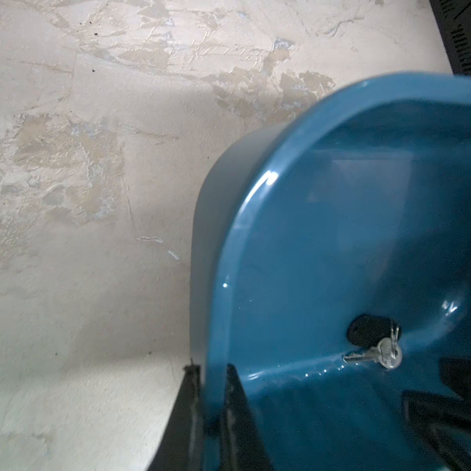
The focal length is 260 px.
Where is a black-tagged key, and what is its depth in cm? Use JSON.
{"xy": [367, 331], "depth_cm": 18.3}
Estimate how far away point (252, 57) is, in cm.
24.3
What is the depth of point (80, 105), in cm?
19.8
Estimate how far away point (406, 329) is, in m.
0.197
